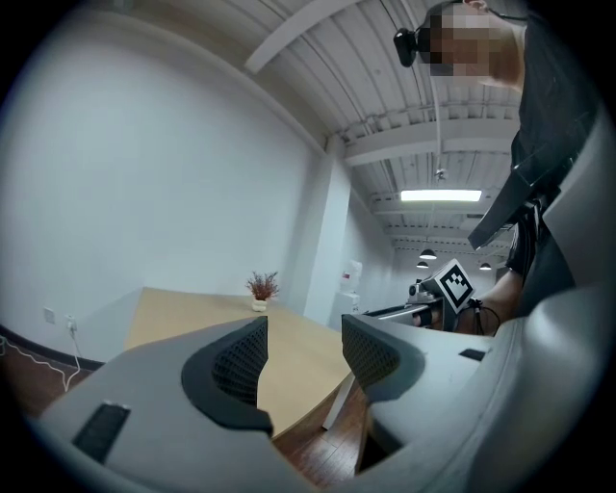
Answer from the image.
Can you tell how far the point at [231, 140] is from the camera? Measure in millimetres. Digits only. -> 920
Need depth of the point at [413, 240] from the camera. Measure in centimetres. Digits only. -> 427.7
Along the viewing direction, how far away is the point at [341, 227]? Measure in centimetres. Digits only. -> 176.3
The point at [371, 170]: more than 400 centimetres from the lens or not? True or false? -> false
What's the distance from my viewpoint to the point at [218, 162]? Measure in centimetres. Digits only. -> 88.3
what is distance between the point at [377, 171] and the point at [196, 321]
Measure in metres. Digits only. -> 3.017
